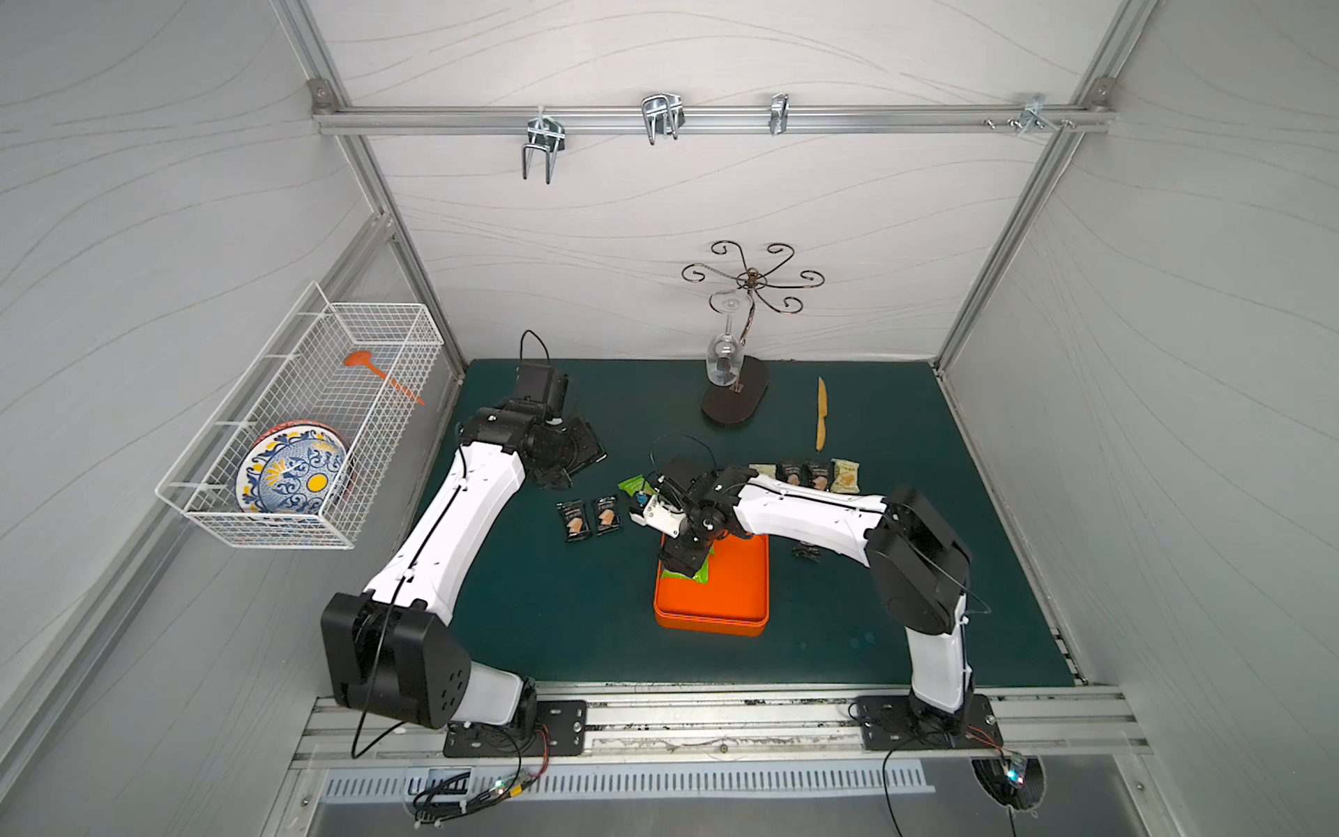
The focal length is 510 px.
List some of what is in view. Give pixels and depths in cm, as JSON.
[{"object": "black scrolled glass stand", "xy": [733, 405], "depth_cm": 115.5}, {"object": "yellow wooden knife", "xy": [822, 401], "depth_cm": 116.5}]
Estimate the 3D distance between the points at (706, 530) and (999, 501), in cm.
74.3
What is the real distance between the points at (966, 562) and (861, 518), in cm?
12.0
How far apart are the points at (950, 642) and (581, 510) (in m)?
0.643
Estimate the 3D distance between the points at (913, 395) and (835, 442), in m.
0.254
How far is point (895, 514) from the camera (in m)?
0.540
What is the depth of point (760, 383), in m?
1.177
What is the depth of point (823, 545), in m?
0.562
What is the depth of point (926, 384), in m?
1.210
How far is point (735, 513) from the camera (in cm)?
63.5
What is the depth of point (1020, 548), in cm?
99.2
